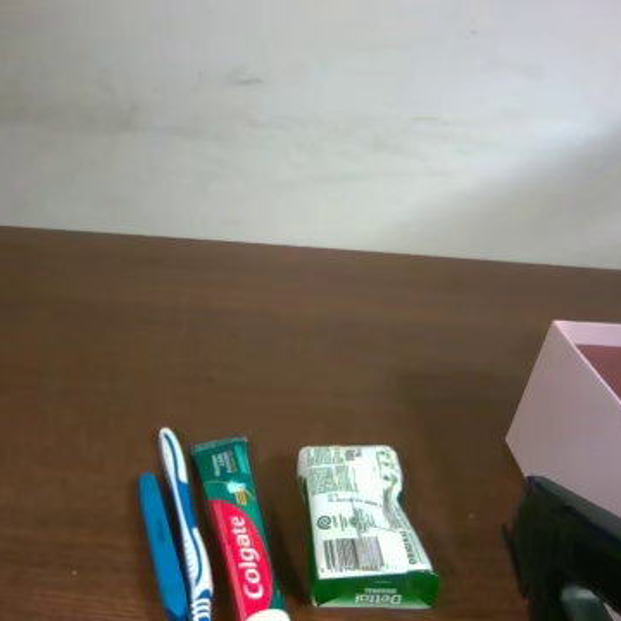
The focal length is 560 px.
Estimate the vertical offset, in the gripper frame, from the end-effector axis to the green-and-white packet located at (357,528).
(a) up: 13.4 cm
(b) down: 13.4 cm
(b) down: 13.4 cm

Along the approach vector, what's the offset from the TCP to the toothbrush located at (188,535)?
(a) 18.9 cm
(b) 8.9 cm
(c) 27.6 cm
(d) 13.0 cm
(d) 13.0 cm

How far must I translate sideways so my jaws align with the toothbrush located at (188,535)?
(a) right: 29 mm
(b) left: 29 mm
(b) left: 29 mm

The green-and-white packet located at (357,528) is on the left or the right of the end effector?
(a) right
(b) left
(a) right

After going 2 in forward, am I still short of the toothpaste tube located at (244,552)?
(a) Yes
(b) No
(a) Yes

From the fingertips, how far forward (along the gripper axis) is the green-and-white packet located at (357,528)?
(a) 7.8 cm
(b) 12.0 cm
(b) 12.0 cm

